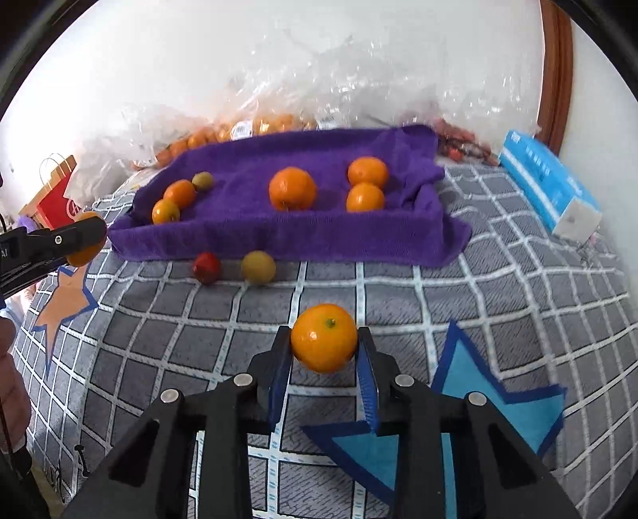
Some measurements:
the red fruit seen at [206, 267] behind the smaller orange seen at [324, 337] (depth):
7 cm.
range to the surface at [340, 389]:
12 cm.
the yellow-green fruit seen at [258, 266] observed depth:
17 cm.
more distant: the surface at [341, 363] or the surface at [260, 336]:
The surface at [260, 336].
the surface at [239, 97]/the surface at [253, 282] closer to camera:
The surface at [253, 282].
the surface at [195, 253] distance from viewpoint:
19 cm.
Distance (the yellow-green fruit seen at [258, 266], the red fruit seen at [206, 267]):
4 cm.
the surface at [477, 252] range from camera:
17 cm.
